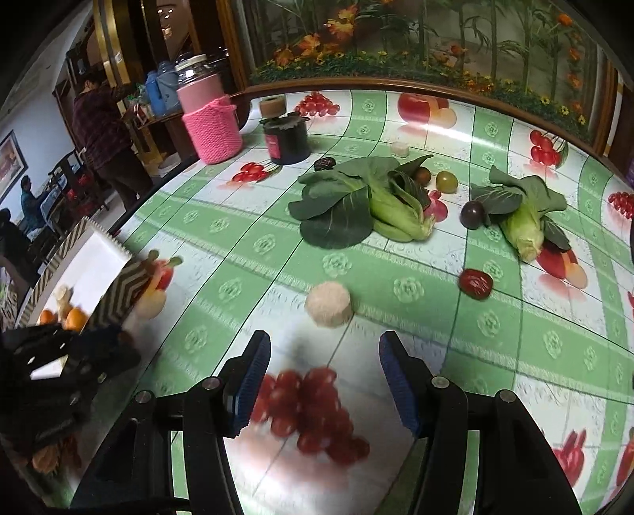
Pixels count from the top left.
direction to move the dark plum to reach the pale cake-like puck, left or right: left
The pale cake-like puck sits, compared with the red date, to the left in the photo.
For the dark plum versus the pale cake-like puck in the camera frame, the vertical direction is up.
